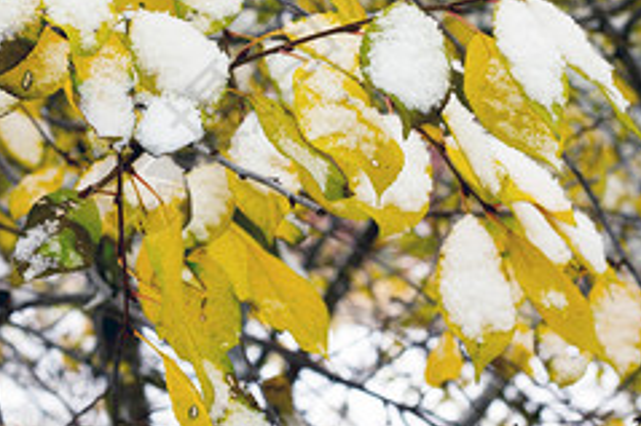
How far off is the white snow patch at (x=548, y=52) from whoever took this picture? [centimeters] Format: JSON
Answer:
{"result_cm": 47.9}
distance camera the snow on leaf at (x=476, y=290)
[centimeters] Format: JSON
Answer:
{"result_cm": 55.3}
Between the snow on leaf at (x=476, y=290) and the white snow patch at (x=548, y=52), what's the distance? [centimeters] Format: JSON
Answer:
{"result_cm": 12.3}
